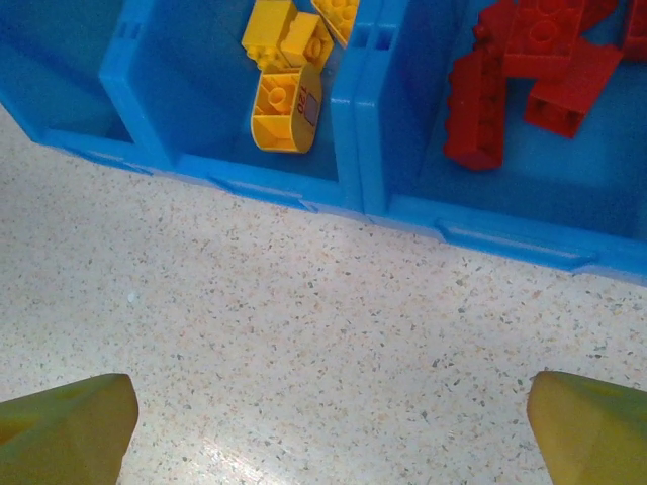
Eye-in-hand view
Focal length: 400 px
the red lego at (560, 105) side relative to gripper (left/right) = right
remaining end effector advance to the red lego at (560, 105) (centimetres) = 15.8
